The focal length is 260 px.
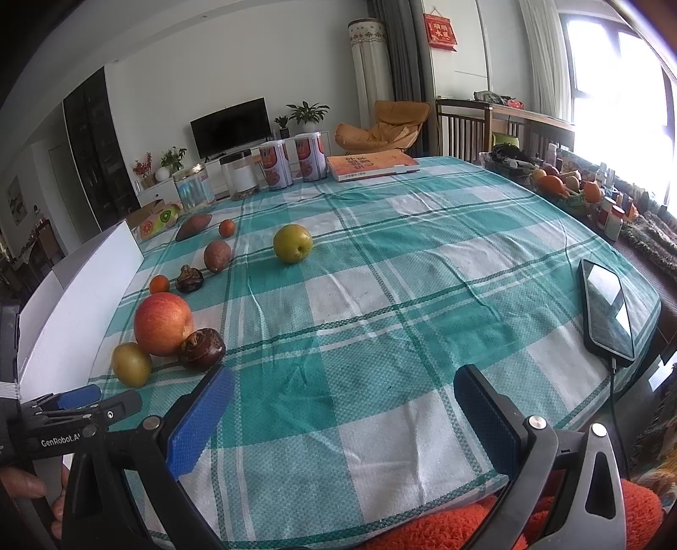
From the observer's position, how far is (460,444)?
0.450ft

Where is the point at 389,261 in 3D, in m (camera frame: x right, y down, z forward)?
(0.055, -0.035, 0.302)

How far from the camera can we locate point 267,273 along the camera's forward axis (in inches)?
12.47

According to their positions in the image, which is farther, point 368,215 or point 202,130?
point 202,130

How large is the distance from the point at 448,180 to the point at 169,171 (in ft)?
9.89

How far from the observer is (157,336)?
19.1 cm

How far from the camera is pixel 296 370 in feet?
0.67

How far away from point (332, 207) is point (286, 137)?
259.1cm

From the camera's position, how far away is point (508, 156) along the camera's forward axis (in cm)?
68.4

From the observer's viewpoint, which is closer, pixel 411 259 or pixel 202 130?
pixel 411 259

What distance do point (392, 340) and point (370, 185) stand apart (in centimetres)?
39.7

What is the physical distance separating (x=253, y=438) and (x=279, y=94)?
3044 millimetres

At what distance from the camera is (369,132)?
201.7 centimetres

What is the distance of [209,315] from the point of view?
0.886ft

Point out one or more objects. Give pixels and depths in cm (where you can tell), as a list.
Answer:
- apple (163, 324): 19.4 cm
- fruit bowl (563, 186)
- book (372, 166): 55.1 cm
- phone (607, 313)
- green fruit (292, 243): 30.2 cm

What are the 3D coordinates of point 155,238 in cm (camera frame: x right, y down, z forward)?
(-45.3, -12.9, 50.6)

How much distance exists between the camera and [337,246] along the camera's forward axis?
1.124ft

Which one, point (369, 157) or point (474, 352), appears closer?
point (474, 352)
